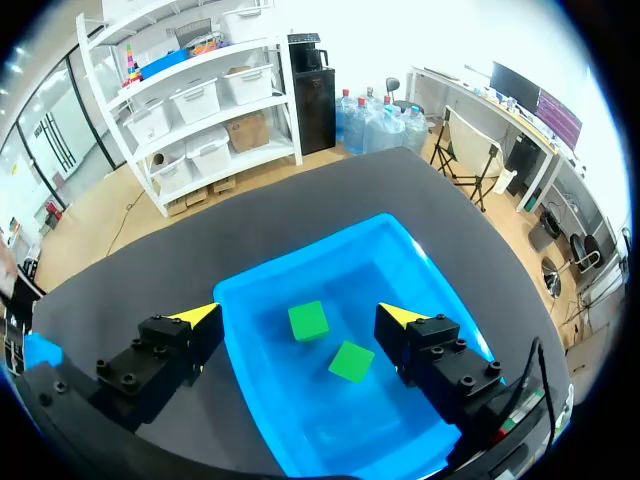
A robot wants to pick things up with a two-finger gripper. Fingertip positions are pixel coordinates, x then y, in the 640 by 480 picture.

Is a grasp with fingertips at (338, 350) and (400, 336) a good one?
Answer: No

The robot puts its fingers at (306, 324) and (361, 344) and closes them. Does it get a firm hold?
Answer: No

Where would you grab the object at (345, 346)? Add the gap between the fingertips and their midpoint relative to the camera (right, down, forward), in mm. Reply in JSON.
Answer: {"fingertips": [[323, 351], [374, 372]], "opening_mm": 52, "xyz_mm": [38, 117, 162]}

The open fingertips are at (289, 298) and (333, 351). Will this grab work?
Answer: No

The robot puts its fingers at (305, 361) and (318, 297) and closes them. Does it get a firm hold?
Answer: No

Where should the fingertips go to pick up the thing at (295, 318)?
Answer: [[283, 332], [336, 317]]

